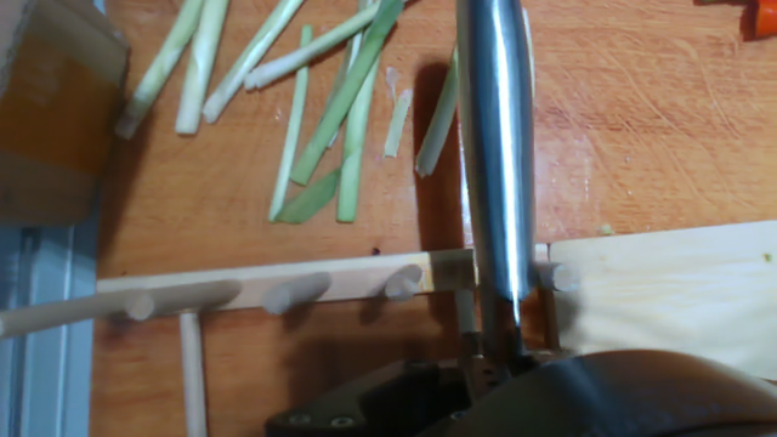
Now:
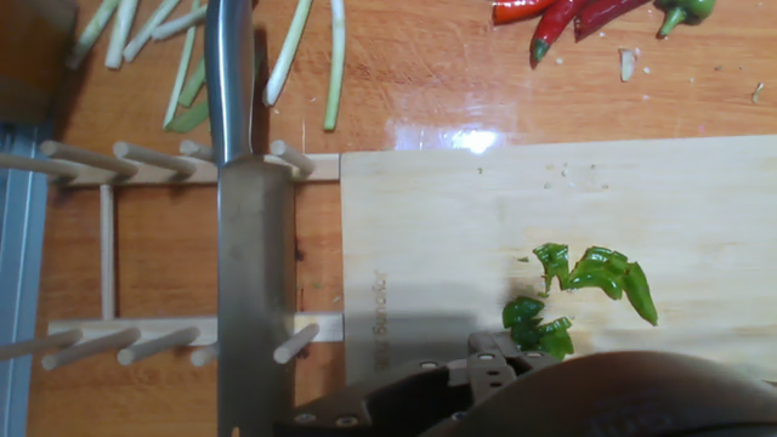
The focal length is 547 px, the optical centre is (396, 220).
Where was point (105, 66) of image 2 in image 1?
[174, 131]
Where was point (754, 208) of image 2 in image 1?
out of view
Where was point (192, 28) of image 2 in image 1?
[304, 69]
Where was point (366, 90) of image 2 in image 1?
[564, 143]
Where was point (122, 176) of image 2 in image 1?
[215, 302]
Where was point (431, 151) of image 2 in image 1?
[687, 231]
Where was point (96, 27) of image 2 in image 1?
[159, 74]
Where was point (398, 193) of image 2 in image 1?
[644, 299]
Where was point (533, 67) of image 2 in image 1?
out of view
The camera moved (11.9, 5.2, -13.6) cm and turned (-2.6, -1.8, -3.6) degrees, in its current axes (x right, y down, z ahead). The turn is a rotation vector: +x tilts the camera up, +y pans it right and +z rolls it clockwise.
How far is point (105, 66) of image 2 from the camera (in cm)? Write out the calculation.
In image 1: (174, 131)
Lens distortion: small
With the camera's turn undone = (174, 131) rotated by (2.6, 1.8, 3.6) degrees = (199, 93)
Disparity in x = 199 - 105 = 94 px
Pixels from centre = 199 - 396 = -197 px
Depth = (focal length * move right - pixels from centre * move ahead) / disparity = (547 * 11.9 - (-197) * (-13.6)) / 94 = (6509.3 - 2679.2) / 94 = 3830.1 / 94 = 40.7 cm
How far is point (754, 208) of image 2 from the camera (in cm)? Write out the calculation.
In image 1: out of view, so can't triangulate
Depth by eye ~ 38.1 cm
